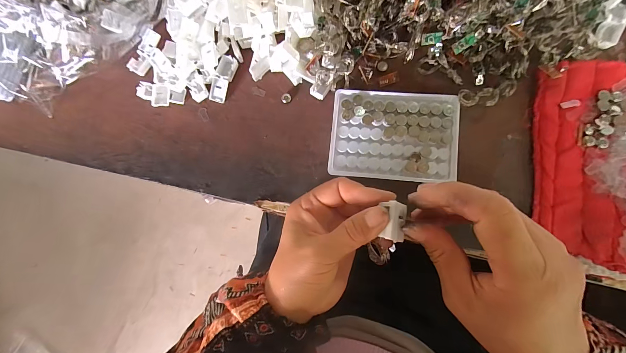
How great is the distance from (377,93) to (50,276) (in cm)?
159.5

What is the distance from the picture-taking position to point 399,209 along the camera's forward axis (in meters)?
0.196

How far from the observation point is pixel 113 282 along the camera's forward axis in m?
1.086

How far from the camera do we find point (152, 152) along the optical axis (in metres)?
0.344

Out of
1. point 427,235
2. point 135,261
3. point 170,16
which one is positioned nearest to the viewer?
point 427,235

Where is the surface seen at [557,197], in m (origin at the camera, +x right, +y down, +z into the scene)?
(0.244, 0.021, 0.279)

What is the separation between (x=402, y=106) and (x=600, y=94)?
0.660 feet

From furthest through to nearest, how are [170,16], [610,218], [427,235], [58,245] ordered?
[58,245]
[170,16]
[610,218]
[427,235]

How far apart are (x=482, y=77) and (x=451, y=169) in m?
0.103

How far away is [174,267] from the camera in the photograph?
1049mm

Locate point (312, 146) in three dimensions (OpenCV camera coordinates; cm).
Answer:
(0.0, -3.4, 31.9)

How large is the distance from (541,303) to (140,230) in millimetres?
1241

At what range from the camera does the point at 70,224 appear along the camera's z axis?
1227 millimetres

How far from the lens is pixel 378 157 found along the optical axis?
29.7 cm

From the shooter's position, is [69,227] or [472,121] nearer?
[472,121]

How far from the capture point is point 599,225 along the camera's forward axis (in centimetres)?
27.4

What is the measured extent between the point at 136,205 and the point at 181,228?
210mm

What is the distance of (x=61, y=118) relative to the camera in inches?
14.37

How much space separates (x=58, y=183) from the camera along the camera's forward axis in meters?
1.181

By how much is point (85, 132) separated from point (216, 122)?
0.654 ft

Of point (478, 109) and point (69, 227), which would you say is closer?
point (478, 109)

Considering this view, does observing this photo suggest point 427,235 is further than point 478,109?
No

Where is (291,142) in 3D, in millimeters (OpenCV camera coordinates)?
(-25, -39, 322)
